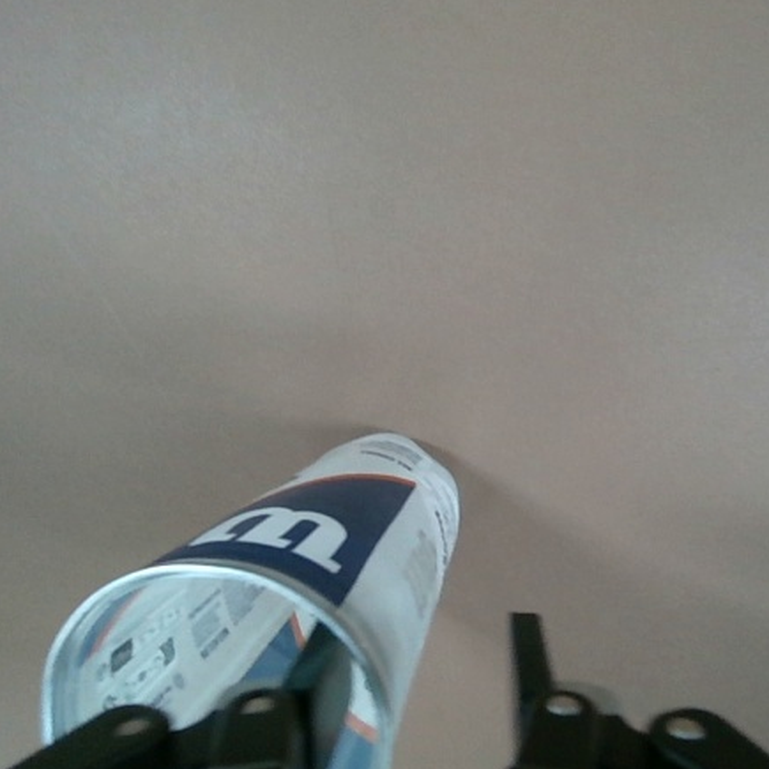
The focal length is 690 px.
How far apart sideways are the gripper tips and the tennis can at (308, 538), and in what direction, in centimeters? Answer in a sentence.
The lateral shift required before the jaws line up with the tennis can at (308, 538) is 2.9cm left.
